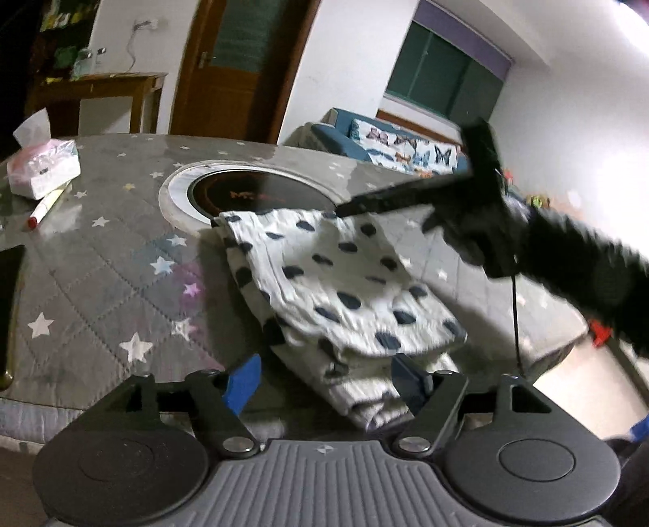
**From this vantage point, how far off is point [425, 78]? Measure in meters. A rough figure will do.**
Around 2.76 m.

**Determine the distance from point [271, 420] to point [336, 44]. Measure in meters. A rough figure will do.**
Around 2.51 m.

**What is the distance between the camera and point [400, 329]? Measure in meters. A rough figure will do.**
Around 0.22 m.

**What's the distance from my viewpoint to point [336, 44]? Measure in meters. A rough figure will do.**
Around 1.78 m.

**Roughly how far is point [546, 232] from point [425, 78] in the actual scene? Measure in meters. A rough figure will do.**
Around 3.52 m.

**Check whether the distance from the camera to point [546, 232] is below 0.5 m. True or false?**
True.

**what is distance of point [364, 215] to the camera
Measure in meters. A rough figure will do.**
Around 0.36 m.

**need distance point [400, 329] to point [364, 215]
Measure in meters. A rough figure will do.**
Around 0.19 m.

